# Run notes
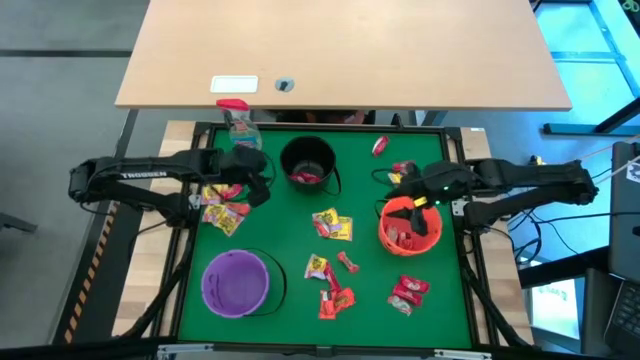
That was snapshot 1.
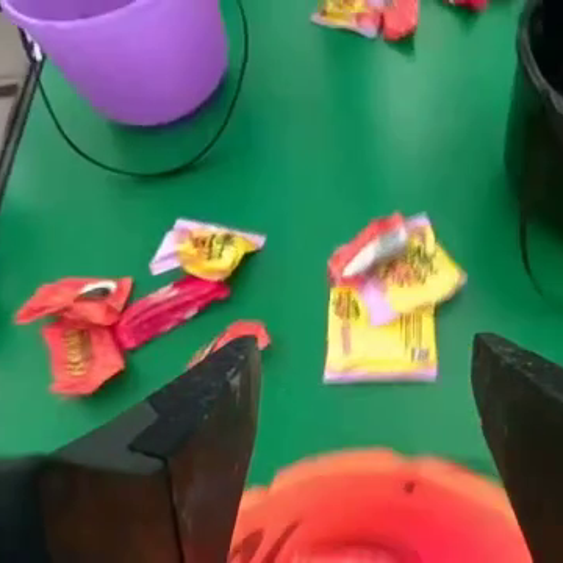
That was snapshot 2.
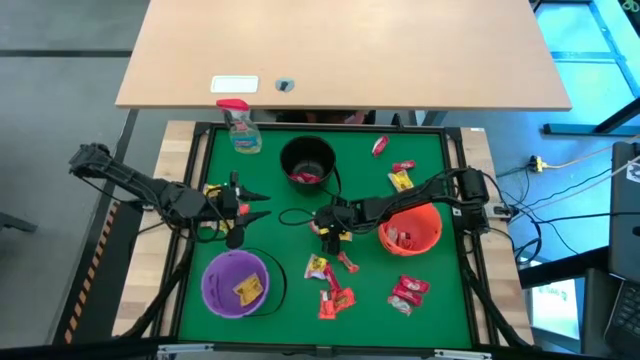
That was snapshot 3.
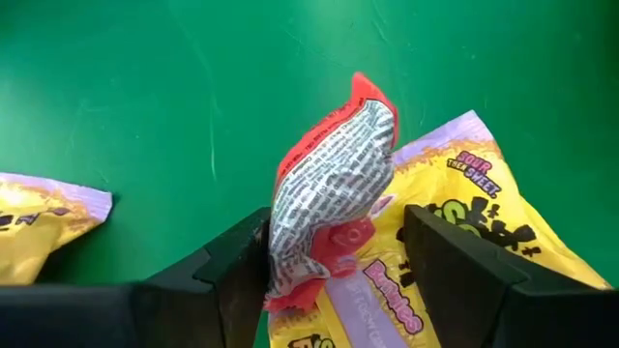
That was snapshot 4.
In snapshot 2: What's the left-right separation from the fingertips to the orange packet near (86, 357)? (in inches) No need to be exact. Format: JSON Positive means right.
{"right_in": -7}
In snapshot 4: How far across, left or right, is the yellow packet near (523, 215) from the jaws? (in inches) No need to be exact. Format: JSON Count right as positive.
{"right_in": 2}
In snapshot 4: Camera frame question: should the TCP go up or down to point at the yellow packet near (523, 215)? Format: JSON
{"value": "up"}
